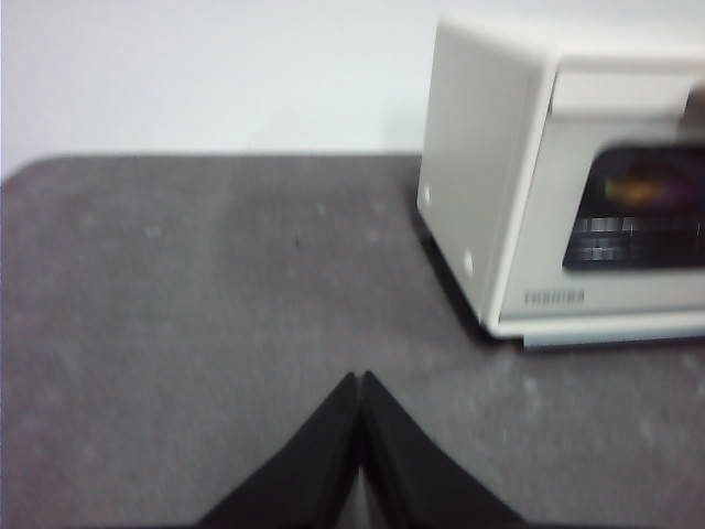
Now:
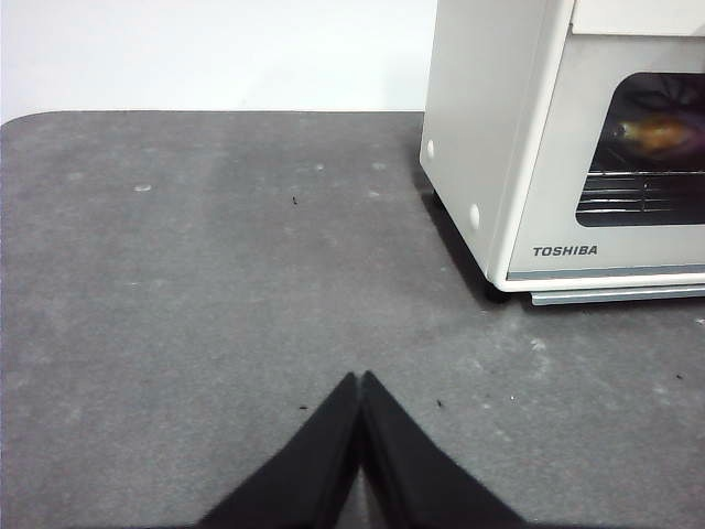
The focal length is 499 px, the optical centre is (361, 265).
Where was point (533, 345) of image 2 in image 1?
[525, 386]
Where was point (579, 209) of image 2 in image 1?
[566, 258]
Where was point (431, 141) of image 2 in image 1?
[427, 188]
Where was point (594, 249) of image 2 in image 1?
[581, 294]
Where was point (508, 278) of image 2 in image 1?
[500, 319]
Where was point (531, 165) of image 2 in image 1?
[518, 218]
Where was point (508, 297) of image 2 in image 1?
[501, 339]
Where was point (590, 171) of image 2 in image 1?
[575, 225]
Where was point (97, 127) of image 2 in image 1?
[108, 171]
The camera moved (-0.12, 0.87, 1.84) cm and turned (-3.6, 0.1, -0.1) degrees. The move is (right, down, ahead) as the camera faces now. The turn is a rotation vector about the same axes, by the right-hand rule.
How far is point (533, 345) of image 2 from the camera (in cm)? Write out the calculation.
Match in image 1: (525, 386)
Lens distortion: small
Corrected for the turn = (525, 386) rotated by (3.6, -0.1, 0.1) degrees = (522, 353)
Shift in x = 522 - 533 = -11 px
Pixels from centre = 522 - 361 = 161 px
Depth = (focal length * move right - pixels from centre * move ahead) / shift = (499 * (-0.12) - 161 * 1.84) / (-11) = (-59.88 - 296.24) / (-11) = -356.12 / (-11) = 32.4 cm
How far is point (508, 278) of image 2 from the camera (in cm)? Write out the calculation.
Match in image 1: (500, 319)
Lens distortion: small
Corrected for the turn = (500, 319) rotated by (3.6, -0.1, 0.1) degrees = (498, 288)
Shift in x = 498 - 508 = -10 px
Pixels from centre = 498 - 361 = 137 px
Depth = (focal length * move right - pixels from centre * move ahead) / shift = (499 * (-0.12) - 137 * 1.84) / (-10) = (-59.88 - 252.08) / (-10) = -311.96 / (-10) = 31.2 cm
